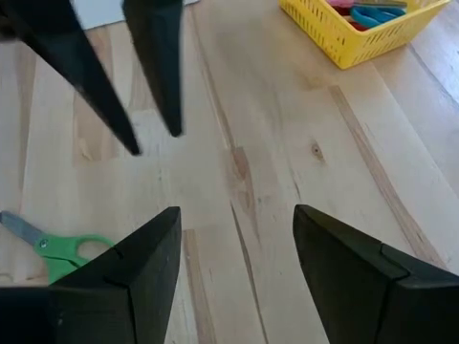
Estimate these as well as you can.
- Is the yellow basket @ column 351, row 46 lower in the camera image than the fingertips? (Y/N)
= N.
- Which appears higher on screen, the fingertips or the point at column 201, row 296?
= The fingertips.
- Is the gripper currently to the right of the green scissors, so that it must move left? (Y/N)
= Y.
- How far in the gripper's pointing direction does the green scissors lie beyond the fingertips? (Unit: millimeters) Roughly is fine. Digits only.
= 106
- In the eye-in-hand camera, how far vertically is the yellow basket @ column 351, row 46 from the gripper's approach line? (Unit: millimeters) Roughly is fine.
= 62 up
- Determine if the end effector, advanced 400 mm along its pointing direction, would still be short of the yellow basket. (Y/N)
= N.
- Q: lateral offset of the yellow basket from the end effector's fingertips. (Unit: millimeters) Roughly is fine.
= 115 right
